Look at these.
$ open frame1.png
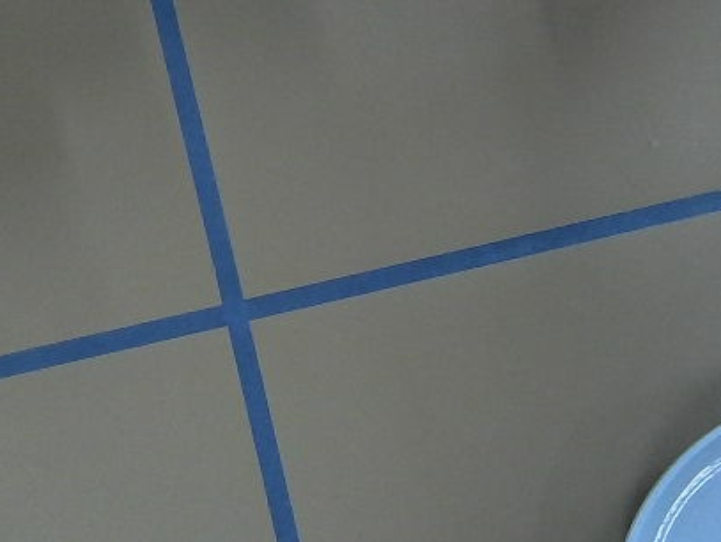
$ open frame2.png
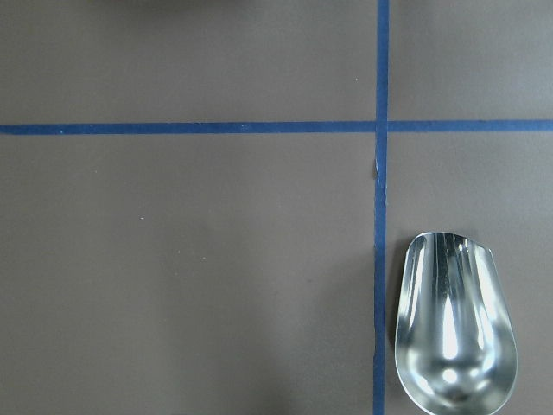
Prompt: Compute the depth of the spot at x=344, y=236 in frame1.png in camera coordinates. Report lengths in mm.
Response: Estimated at 379 mm.

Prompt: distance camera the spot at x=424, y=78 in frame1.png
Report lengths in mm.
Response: I'd say 379 mm.

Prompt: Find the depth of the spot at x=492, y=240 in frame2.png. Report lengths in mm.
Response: 361 mm from the camera.

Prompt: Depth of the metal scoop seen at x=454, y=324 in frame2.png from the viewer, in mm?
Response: The metal scoop seen at x=454, y=324 in frame2.png sits about 348 mm away.

